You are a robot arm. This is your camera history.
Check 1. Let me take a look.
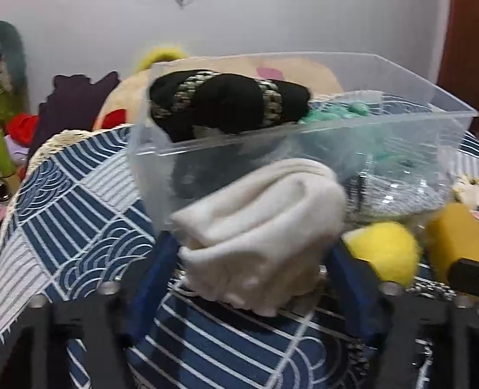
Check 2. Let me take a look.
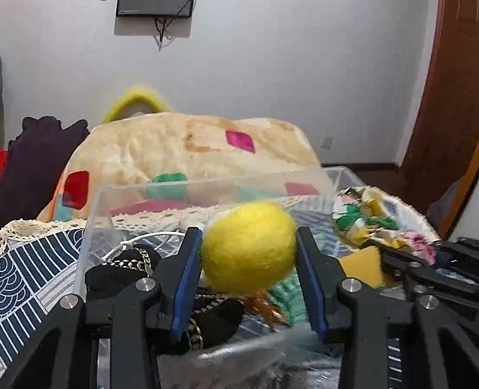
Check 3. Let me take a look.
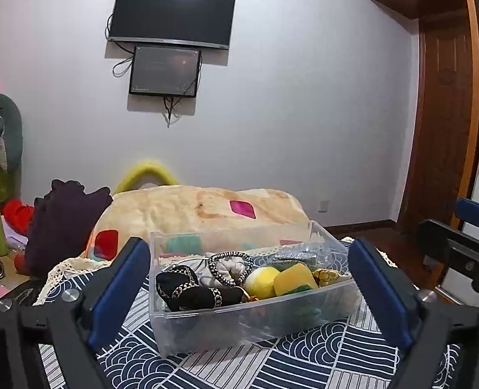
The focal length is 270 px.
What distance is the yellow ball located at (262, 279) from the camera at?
Depth: 29.1 cm.

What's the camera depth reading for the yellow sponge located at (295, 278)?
That's 26.8 cm.

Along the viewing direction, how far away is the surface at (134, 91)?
It's 133.0 cm away.

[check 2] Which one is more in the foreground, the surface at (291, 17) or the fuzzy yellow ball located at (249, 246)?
The fuzzy yellow ball located at (249, 246) is closer to the camera.

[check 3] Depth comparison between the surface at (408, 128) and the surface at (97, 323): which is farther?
the surface at (408, 128)

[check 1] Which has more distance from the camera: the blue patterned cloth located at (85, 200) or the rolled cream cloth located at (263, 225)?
The blue patterned cloth sits farther back.

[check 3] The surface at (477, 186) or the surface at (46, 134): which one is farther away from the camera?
the surface at (46, 134)

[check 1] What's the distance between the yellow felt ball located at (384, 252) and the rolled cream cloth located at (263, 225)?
roughly 5.8 cm

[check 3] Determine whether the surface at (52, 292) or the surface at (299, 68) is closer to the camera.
The closer one is the surface at (52, 292).

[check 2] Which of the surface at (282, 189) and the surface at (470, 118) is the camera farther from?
That's the surface at (470, 118).

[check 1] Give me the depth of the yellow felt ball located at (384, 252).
The camera is 10.4 cm from the yellow felt ball located at (384, 252).

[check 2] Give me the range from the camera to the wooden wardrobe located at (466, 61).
Its depth is about 124.0 cm.

